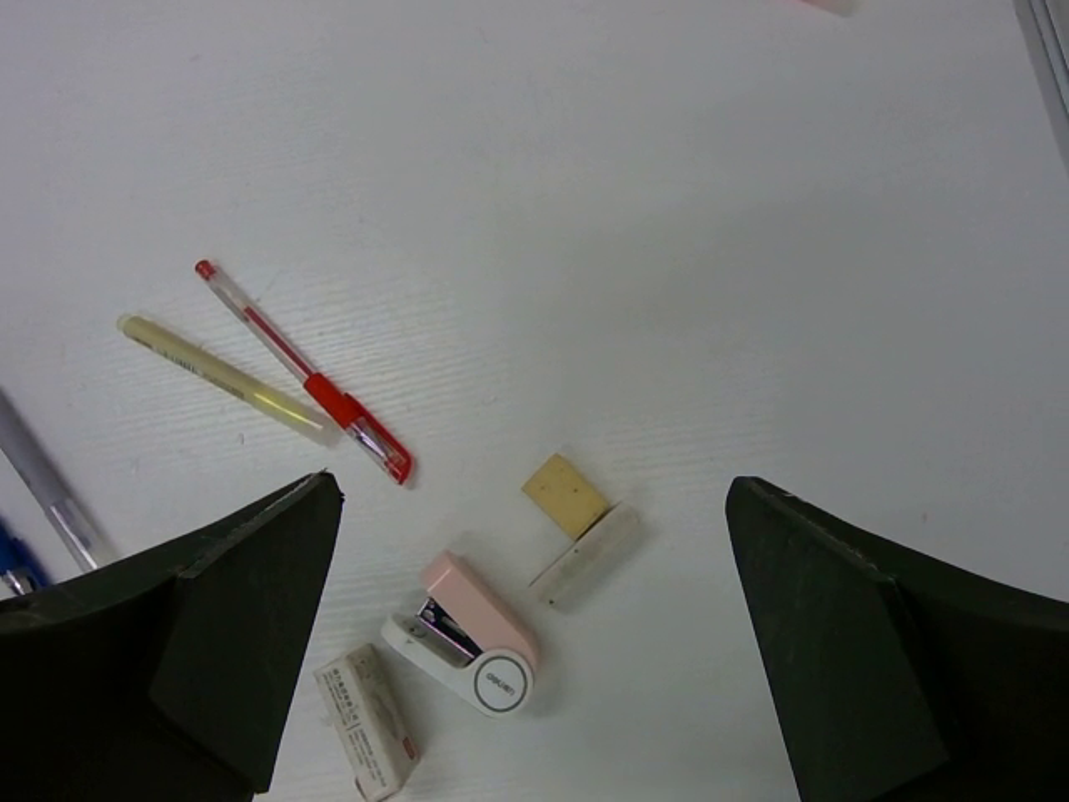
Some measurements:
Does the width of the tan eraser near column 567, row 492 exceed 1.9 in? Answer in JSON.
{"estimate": false}
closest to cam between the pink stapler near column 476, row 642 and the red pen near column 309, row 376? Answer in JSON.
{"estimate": "pink stapler"}
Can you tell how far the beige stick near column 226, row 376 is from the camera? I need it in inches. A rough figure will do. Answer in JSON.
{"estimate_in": 12}
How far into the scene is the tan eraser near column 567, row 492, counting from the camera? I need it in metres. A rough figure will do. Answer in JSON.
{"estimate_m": 0.28}
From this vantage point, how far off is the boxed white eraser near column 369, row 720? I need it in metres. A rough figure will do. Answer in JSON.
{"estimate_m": 0.25}
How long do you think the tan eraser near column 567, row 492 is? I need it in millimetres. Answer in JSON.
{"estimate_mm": 32}
